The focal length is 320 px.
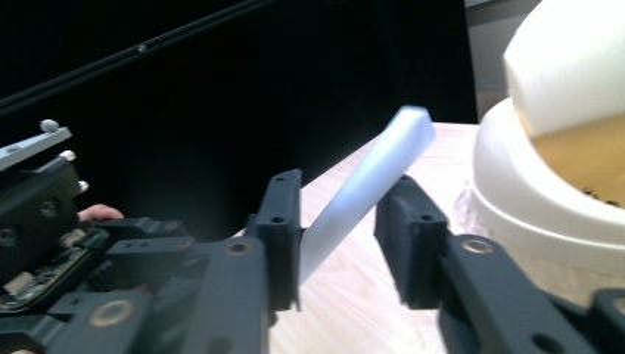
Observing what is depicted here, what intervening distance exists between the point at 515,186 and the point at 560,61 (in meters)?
0.057

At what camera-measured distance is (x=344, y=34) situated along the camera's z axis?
4.954 ft

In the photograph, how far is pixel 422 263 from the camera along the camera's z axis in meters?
0.081

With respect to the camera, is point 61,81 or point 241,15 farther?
point 241,15

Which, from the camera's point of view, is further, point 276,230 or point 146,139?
point 146,139

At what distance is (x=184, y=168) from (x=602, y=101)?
123.1 cm

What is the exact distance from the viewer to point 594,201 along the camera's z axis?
0.128 metres

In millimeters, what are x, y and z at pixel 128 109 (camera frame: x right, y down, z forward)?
(-621, -226, 1081)

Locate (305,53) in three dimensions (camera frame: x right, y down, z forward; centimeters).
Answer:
(-2.7, -54.5, 142.0)

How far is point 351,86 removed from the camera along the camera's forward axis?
1.577 m

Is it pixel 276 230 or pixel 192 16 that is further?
pixel 192 16

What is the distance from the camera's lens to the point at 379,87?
166.3 cm

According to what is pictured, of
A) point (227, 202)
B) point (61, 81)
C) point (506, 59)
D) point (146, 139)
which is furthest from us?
point (227, 202)

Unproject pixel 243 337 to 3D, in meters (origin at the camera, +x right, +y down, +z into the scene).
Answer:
(-0.010, 0.024, 0.048)

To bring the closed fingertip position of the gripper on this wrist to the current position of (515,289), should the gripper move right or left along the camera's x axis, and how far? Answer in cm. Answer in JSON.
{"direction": "right", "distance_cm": 3.0}

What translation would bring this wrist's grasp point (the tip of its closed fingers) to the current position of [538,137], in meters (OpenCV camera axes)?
(0.097, -0.025, 0.036)

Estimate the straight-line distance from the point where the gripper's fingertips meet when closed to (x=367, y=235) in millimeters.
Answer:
316

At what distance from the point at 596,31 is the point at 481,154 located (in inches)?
2.75

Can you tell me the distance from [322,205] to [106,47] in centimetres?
96.1

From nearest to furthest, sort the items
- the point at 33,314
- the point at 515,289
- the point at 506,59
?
1. the point at 515,289
2. the point at 33,314
3. the point at 506,59

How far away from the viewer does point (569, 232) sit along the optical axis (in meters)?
0.135

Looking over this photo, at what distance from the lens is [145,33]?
107.8 centimetres

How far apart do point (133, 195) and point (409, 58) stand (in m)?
1.318

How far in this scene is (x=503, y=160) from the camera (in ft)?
0.515

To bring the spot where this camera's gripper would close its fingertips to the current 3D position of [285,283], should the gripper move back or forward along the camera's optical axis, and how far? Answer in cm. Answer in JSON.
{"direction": "back", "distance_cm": 3.1}

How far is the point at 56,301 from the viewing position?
133mm

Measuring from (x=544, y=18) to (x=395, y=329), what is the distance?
0.836ft
